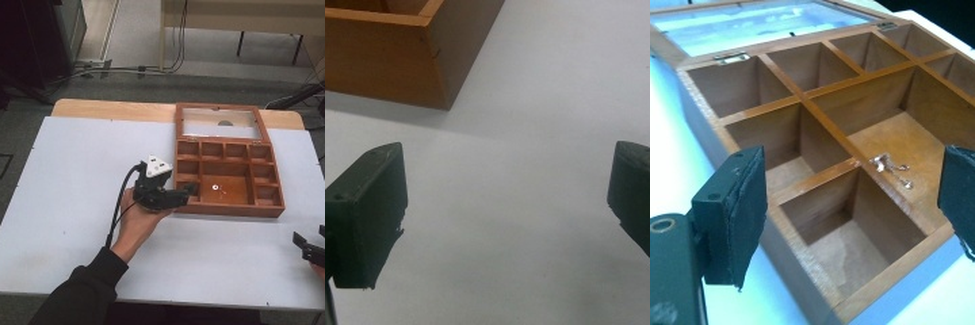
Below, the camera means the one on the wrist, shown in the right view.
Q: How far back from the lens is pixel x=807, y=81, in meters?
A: Somewhere near 0.28 meters.
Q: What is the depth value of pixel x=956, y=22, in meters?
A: That's 1.02 meters.
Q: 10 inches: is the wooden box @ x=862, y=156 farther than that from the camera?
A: No
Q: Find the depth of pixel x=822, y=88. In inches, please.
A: Approximately 9 inches.
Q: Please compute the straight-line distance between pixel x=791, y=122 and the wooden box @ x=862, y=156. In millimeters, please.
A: approx 63 millimeters
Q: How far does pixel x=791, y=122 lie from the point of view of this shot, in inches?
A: Maybe 8 inches.
